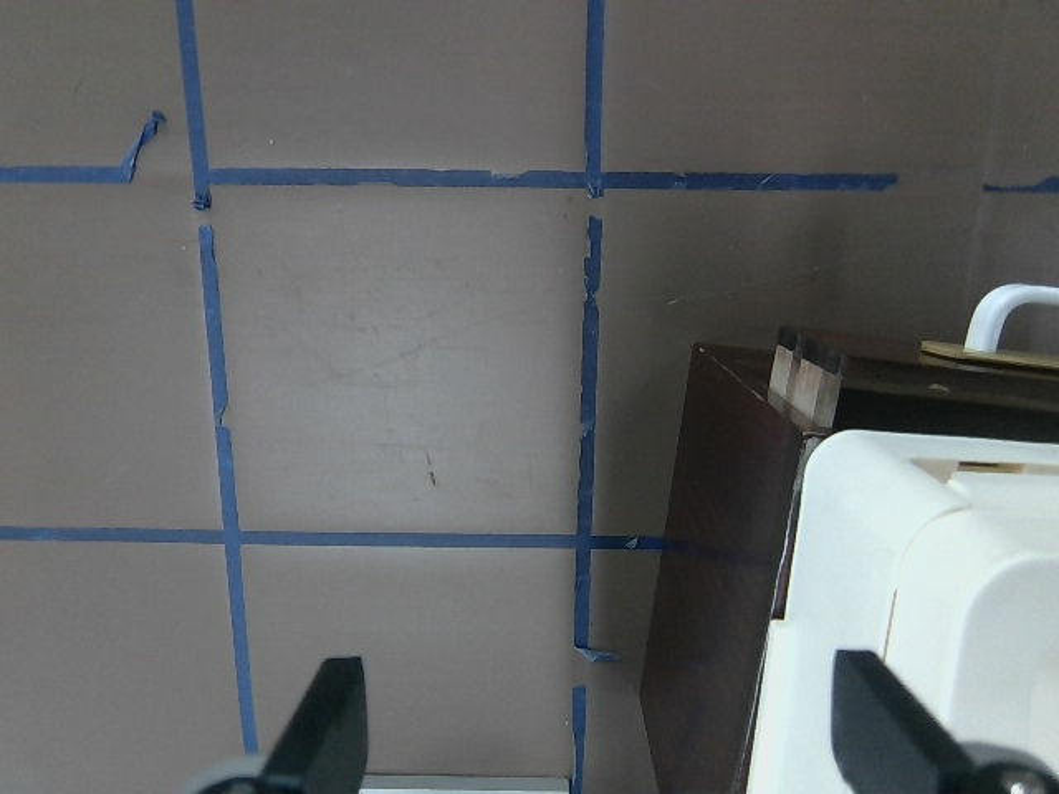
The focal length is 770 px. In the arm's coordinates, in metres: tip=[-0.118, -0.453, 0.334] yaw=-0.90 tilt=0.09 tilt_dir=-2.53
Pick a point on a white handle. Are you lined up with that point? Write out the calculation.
White handle: at (1005, 298)
Where the gripper would land: (558, 384)
Offset right in the image ≈ 0.207 m
Offset up in the image ≈ 0.059 m
Image right, in the arm's axes = (cos(yaw), sin(yaw)) = (cos(-0.90), sin(-0.90)) = (0.622, -0.783)
Image up, in the arm's axes = (-sin(yaw), cos(yaw)) = (0.783, 0.622)
Move = offset right × image right + offset up × image up = 0.207 × (0.622, -0.783) + 0.059 × (0.783, 0.622) = (0.175, -0.125) m
Goal = tip + move = (-0.118, -0.453) + (0.175, -0.125) = (0.057, -0.578) m
Distance to move = √(0.175² + (-0.125)²) = 0.215 m
Lined up (within 0.02 m)? 0.215 ≥ 0.02, so no
